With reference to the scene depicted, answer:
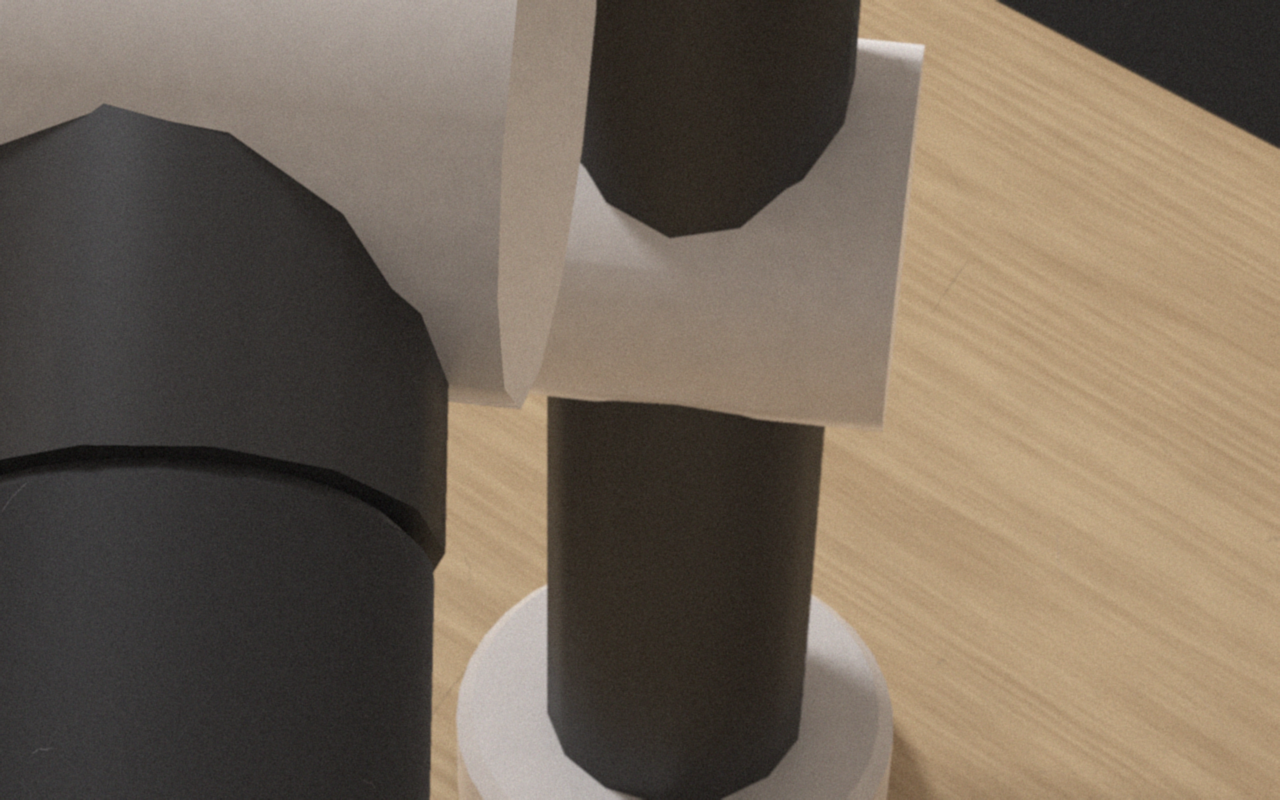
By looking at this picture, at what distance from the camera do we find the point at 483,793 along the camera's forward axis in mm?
842

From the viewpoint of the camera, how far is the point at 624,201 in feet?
2.30

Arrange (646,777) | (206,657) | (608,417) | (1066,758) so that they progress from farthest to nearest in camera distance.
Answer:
1. (1066,758)
2. (646,777)
3. (608,417)
4. (206,657)

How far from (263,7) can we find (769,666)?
443 mm

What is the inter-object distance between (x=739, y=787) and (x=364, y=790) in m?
0.47

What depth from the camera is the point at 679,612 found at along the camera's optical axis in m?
0.79

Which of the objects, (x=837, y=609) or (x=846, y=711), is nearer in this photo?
(x=846, y=711)

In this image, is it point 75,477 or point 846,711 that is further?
point 846,711

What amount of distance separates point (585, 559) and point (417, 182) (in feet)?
1.32

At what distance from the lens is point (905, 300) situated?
1021 millimetres

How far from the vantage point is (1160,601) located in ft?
3.07

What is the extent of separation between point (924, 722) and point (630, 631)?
136 mm

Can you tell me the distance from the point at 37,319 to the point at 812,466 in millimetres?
410

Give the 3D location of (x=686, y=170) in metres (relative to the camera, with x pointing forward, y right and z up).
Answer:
(0.689, 0.009, 0.047)

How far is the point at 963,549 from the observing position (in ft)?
3.11

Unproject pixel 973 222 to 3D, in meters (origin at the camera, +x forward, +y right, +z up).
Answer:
(1.048, 0.104, 0.055)

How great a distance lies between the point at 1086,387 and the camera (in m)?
1.00

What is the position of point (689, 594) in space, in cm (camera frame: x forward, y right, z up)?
(78.3, 1.1, -4.5)

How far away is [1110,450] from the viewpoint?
3.206 ft

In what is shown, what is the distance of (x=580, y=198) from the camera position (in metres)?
0.70

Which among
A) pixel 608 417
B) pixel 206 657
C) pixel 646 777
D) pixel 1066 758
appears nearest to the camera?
pixel 206 657

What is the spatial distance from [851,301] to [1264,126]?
1.55 meters
